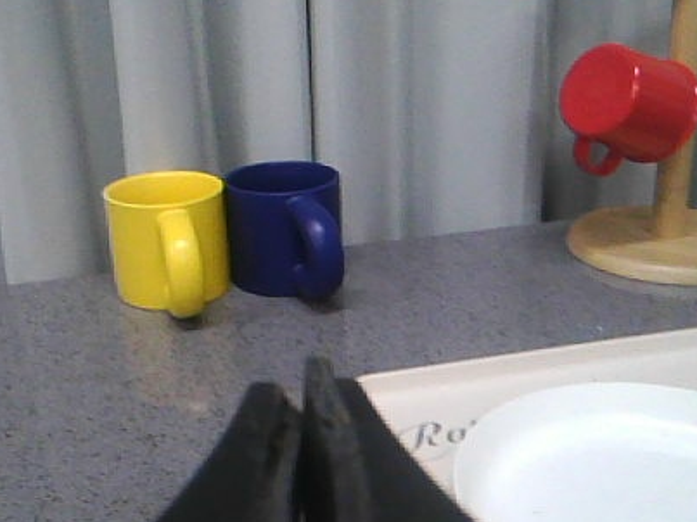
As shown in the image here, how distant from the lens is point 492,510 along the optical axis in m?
0.40

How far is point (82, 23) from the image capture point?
0.64 m

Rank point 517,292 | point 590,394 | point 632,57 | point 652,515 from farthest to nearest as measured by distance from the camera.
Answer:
point 517,292 → point 632,57 → point 590,394 → point 652,515

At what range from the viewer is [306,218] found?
1.909 feet

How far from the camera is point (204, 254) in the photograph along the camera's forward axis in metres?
0.60

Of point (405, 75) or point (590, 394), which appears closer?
point (590, 394)

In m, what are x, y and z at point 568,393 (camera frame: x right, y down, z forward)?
(0.116, 0.070, 0.459)

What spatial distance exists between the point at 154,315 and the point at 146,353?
6.0 centimetres

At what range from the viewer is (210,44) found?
67.1 centimetres

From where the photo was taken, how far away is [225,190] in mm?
627

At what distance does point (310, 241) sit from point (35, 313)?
0.22 m

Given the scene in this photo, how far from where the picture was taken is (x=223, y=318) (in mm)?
600

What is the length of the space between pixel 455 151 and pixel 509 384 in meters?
0.28

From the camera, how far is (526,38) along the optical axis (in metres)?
0.70

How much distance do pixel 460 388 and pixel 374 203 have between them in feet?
0.87

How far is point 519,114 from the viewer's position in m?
0.72

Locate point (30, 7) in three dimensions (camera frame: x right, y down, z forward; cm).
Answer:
(-23.4, -18.7, 61.2)

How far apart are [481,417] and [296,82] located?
12.71 inches

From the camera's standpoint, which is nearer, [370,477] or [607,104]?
[370,477]

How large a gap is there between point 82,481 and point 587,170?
41.4cm

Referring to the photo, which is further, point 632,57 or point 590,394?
point 632,57

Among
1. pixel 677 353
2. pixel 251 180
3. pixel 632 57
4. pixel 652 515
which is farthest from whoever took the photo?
pixel 251 180

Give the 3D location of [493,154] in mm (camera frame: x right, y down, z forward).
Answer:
(123, -91, 730)
